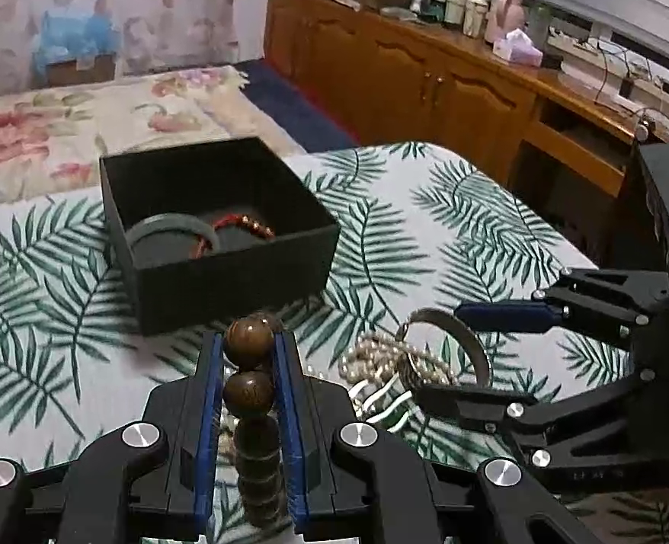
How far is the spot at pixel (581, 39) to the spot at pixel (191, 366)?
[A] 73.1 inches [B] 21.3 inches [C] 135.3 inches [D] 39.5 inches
A
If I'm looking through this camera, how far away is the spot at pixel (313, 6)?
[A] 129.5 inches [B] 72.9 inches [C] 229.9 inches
B
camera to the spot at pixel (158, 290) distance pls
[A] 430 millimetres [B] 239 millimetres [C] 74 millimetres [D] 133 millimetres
B
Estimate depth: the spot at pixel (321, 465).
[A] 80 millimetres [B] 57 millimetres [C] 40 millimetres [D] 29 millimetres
A
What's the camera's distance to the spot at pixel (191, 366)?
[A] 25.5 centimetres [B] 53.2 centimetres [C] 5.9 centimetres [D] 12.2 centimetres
A
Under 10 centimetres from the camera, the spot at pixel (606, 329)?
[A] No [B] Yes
A
